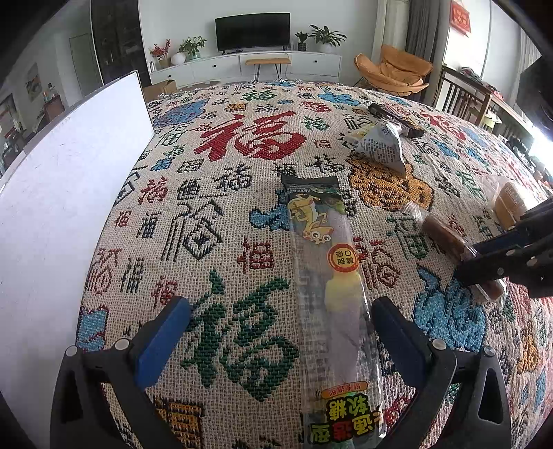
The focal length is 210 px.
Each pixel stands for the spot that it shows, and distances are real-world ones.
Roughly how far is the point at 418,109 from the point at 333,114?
270 mm

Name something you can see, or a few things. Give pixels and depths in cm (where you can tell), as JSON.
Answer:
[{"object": "white board", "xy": [62, 193]}, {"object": "long gummy candy pack", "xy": [321, 263], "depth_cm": 12.6}, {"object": "bar", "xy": [446, 235], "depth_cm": 12.6}]

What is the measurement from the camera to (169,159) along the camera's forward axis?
0.637ft

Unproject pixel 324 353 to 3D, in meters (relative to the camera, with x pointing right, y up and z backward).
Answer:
(0.023, -0.059, -0.096)

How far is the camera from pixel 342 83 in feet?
6.622

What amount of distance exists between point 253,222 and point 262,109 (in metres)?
0.210

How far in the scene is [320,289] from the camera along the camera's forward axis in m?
0.117

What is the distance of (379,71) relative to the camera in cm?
143.7

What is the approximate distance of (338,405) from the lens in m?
0.077

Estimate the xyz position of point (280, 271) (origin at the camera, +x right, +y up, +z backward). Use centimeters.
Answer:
(0.1, -2.0, -12.3)

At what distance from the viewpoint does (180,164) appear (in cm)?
18.7

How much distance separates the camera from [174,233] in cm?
14.0

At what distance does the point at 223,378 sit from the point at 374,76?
79.25 inches

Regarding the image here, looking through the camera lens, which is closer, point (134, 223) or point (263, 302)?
point (263, 302)

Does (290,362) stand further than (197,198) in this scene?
No

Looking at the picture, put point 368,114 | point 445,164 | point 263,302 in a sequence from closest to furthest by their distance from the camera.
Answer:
point 263,302 → point 445,164 → point 368,114

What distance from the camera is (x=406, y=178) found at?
179 mm

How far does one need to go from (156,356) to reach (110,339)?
6.8cm
